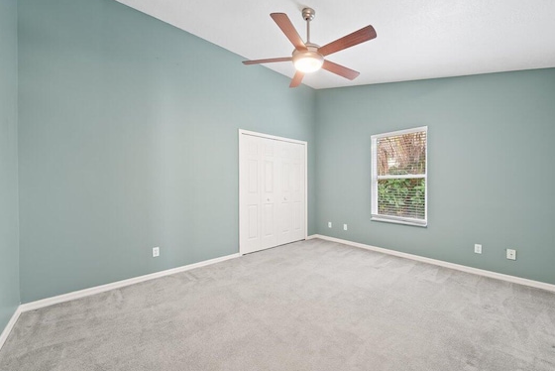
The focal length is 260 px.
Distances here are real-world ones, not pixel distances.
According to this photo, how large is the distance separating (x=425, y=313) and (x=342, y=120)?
360 centimetres

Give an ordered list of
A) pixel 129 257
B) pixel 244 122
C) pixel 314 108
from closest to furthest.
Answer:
pixel 129 257
pixel 244 122
pixel 314 108

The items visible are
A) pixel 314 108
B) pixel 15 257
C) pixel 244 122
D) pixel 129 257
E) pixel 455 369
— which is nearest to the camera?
pixel 455 369

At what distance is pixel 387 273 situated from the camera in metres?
3.42

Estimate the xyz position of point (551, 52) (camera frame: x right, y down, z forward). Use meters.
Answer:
(2.94, -1.43, 2.64)

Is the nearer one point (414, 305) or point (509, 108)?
point (414, 305)

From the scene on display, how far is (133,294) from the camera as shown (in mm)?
2868

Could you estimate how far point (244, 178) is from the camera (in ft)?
13.9

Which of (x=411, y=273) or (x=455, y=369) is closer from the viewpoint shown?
(x=455, y=369)

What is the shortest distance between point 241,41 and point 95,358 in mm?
3623

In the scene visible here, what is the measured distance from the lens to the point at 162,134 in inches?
133

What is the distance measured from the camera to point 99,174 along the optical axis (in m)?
2.92

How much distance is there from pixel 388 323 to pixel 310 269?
1465mm

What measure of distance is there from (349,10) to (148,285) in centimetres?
370

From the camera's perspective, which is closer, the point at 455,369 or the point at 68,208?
the point at 455,369

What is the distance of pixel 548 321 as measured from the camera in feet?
7.23

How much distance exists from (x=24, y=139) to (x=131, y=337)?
208 centimetres

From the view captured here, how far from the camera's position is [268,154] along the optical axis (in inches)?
181

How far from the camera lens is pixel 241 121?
4.19 metres

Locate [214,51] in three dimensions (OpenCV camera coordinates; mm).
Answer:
(-900, -1953, 3828)

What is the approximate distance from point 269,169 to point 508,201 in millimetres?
3452

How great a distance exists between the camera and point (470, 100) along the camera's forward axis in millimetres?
3458

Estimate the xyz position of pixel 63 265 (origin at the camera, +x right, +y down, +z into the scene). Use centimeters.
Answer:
(-213, 80, 272)
